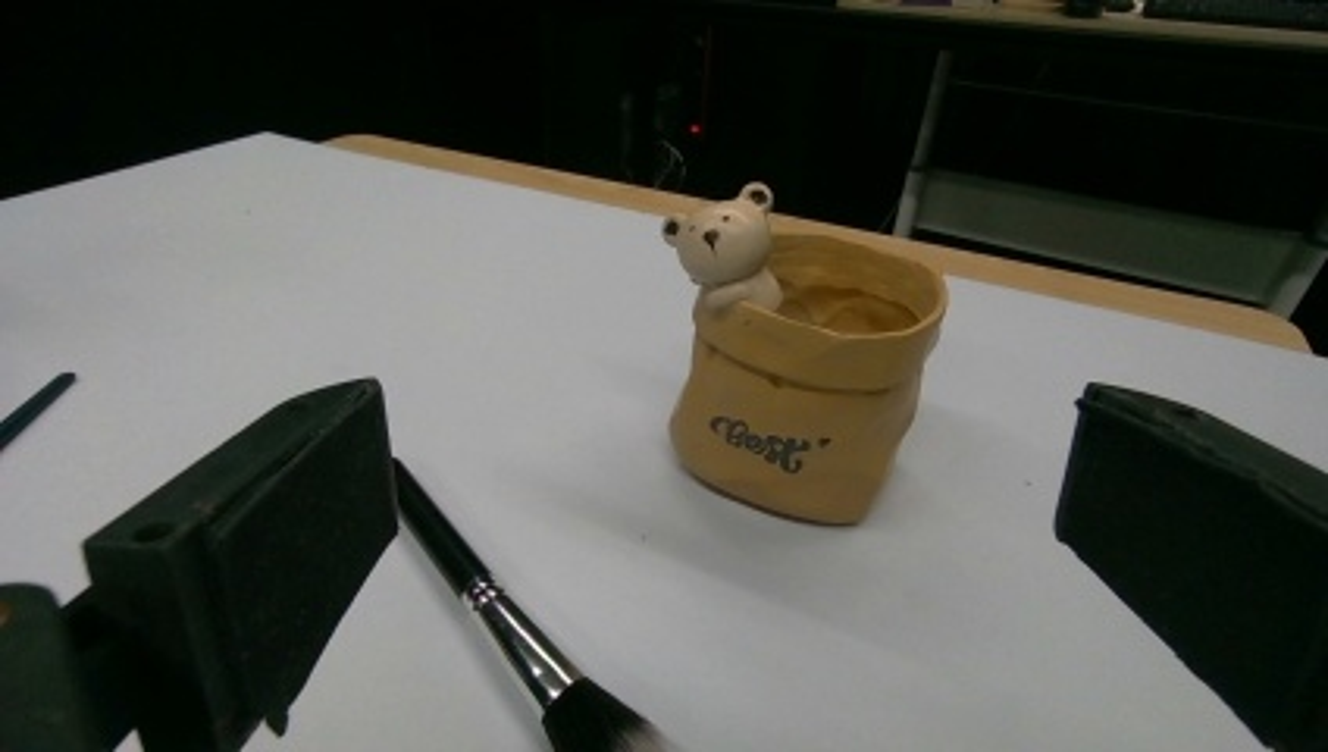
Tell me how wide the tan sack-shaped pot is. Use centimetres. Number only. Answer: 7.2
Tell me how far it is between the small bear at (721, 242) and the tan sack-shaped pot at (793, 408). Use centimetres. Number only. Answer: 5.4
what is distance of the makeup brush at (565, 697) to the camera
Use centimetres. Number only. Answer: 16.6
